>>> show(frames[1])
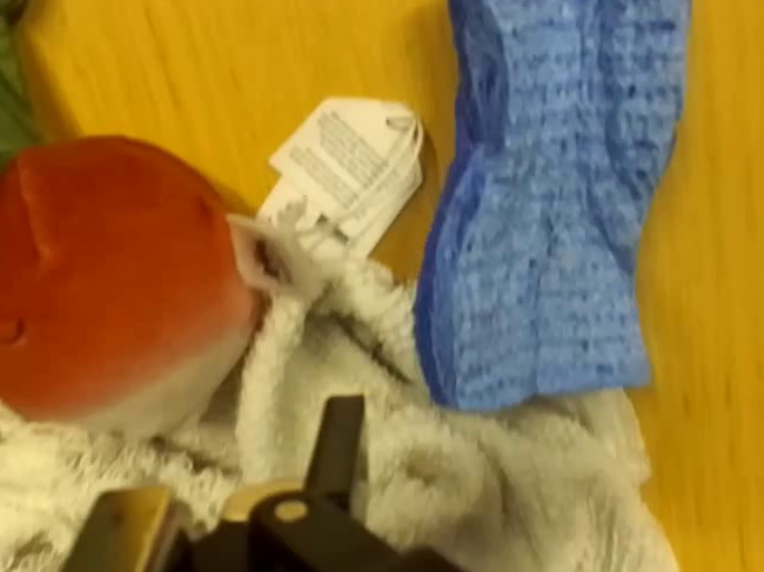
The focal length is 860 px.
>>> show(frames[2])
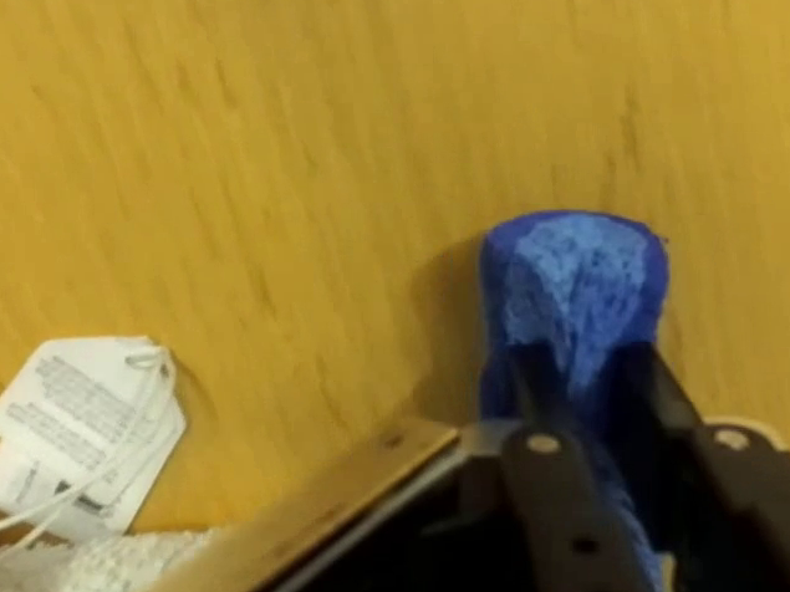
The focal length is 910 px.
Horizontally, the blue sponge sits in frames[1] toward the right.
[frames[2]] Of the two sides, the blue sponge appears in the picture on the right.
